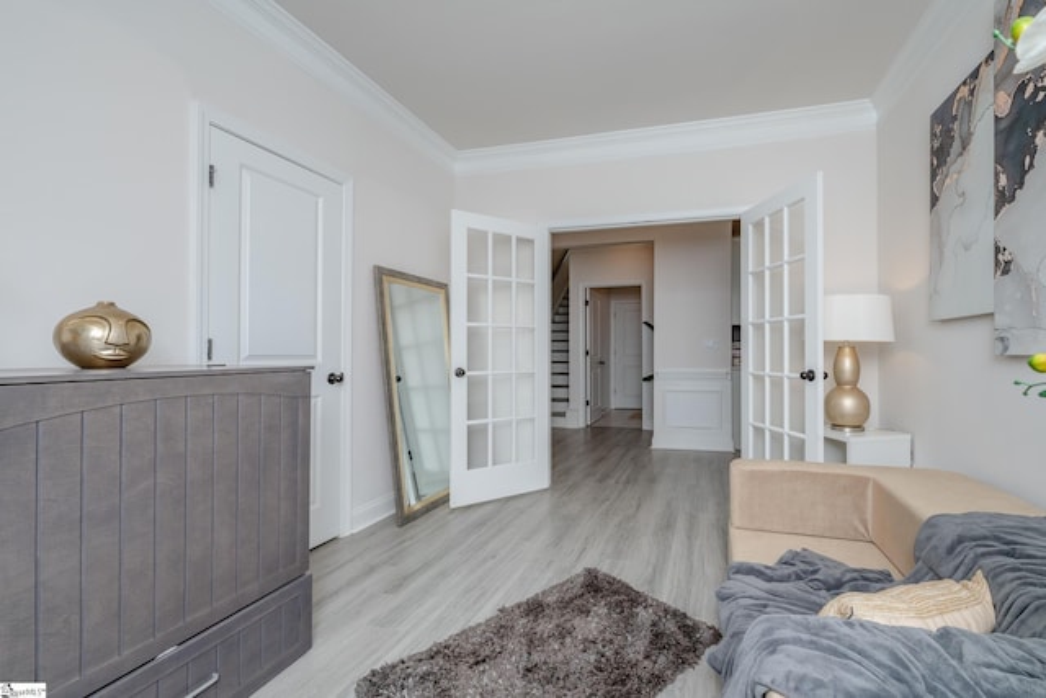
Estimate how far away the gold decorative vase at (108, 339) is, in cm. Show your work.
Opposite edges: (52, 335), (151, 335)
Real size ≈ 25.4 cm
Size in pixels = 151 − 52 = 99 px
Focal length ≈ 500 px
Distance = focal length × real size / size in pixels = 500 × 25.4 / 99 = 128.3 cm
